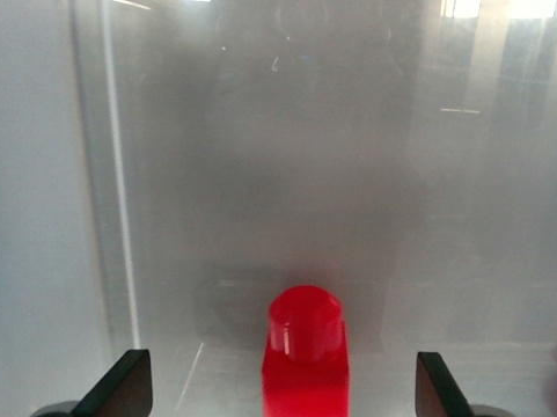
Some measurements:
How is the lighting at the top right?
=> Bright, with glare reflections
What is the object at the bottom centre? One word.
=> Block
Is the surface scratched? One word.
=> Yes
